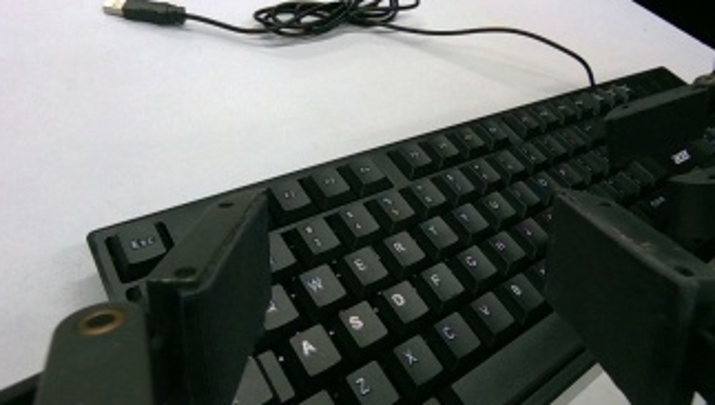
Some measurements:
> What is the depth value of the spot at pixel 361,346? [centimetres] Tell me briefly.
Measured from the camera, the spot at pixel 361,346 is 15.5 centimetres away.
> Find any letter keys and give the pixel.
401,248
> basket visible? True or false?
false
